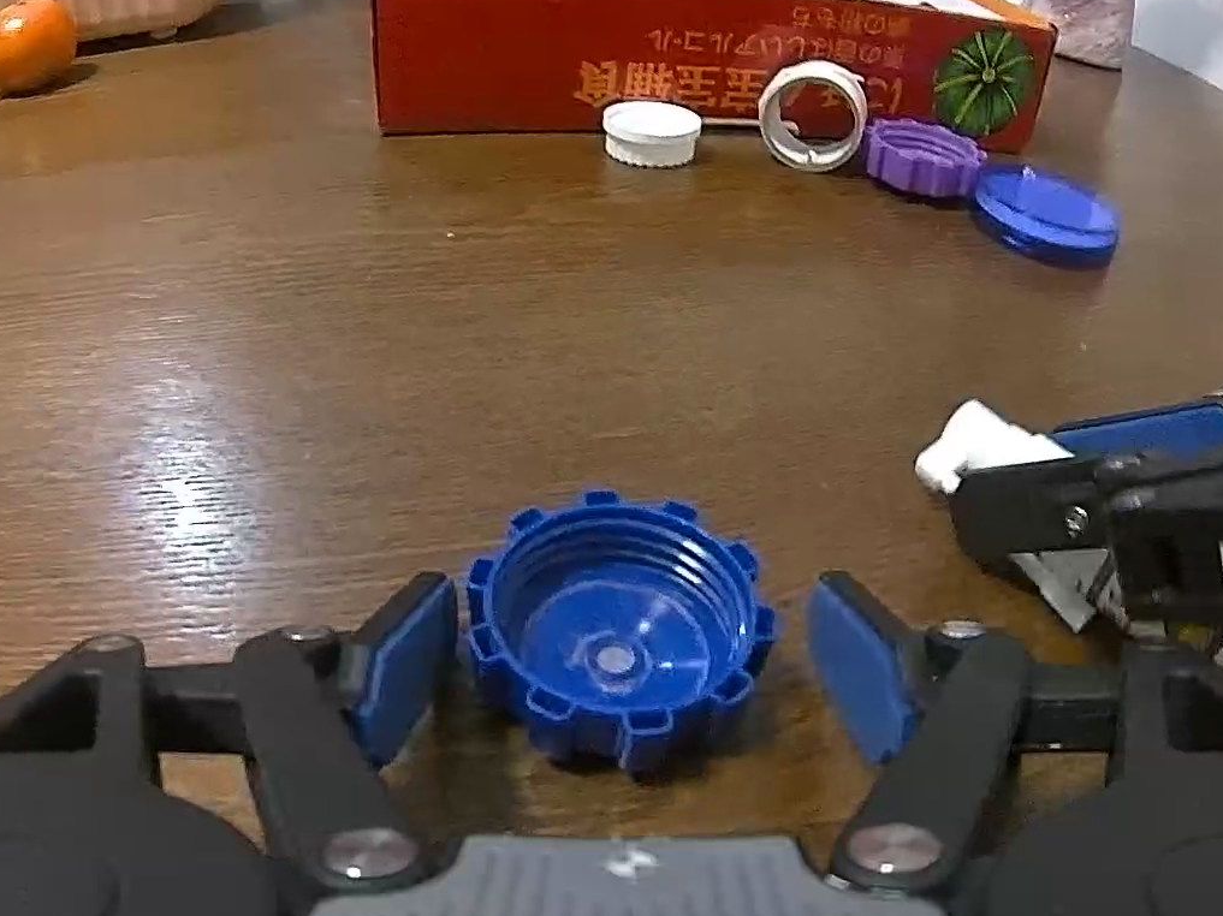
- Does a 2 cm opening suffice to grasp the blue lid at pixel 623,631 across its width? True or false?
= False
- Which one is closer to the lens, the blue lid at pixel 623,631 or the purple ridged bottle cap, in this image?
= blue lid
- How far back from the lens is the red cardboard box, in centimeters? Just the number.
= 35.7
